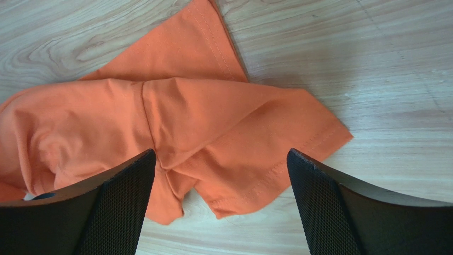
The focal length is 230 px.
The left/right gap between the gripper fingers and the orange t-shirt at pixel (212, 117) measures 8 millimeters left.
Along where the gripper points, the separation between its tips and the orange t-shirt at pixel (212, 117) is 44 millimeters.
